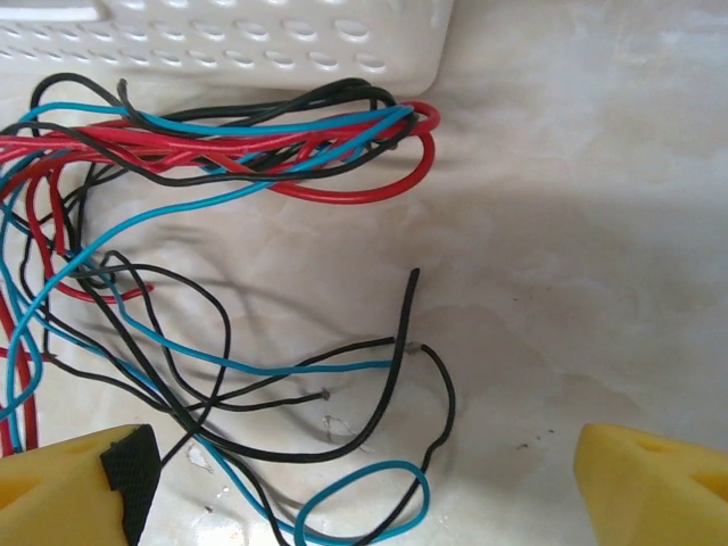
Tell me which of pixel (165, 498) and pixel (696, 43) sits nearer to the lens.
Answer:
Pixel (696, 43)
Estimate, in the real 3D scene, the distance from pixel (546, 400) to pixel (681, 55). Measure in mm.
Answer:
101 mm
Say how far pixel (696, 43) is from pixel (165, 498). Measure in mm.
Answer:
210 mm
What depth would a depth sensor at the camera report for pixel (516, 320), in mm?
Answer:
123 mm
Estimate the camera's range to pixel (681, 55). Measure in mm.
Answer:
120 mm
